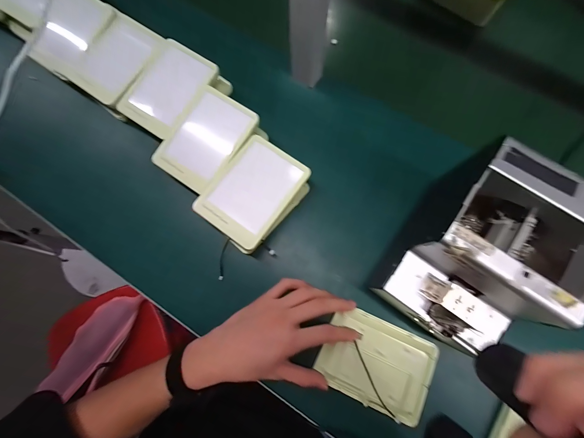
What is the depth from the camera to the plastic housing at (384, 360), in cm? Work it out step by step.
Edges: (323, 345), (427, 394)
Physical size across the line of sight ≈ 14.1 cm
Apparent size = √((427 − 323)² + (394 − 345)²) = 115 px
Focal length ≈ 260 px
Depth = focal length × physical size / apparent size = 260 × 14.1 / 115 = 31.9 cm
